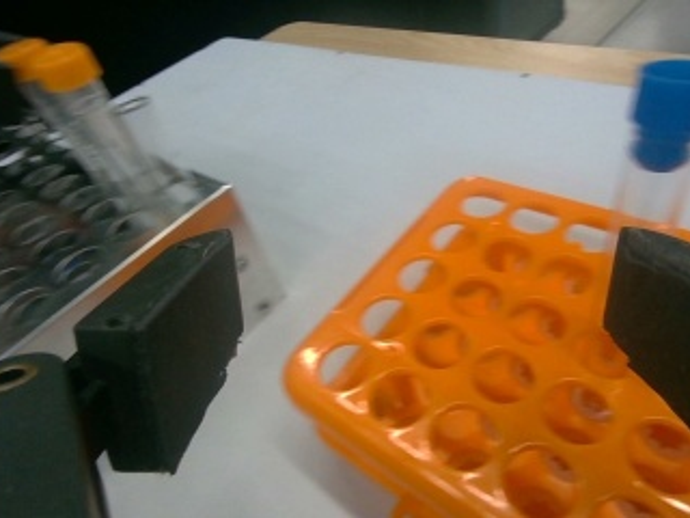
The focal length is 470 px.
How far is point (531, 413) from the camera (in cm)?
12.9
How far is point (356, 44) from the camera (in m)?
0.53
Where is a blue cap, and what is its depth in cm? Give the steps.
Location: (680, 85)
Edge pixels: (664, 170), (686, 60)
Size in pixels = √((686 - 664)² + (170 - 60)²) = 112 px
True size ≈ 2.2 cm
Depth = focal length · true size / size in pixels = 470 · 2.2 / 112 = 9.2 cm
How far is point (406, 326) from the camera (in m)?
0.16
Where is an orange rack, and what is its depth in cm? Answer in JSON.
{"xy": [462, 383], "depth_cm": 14.0}
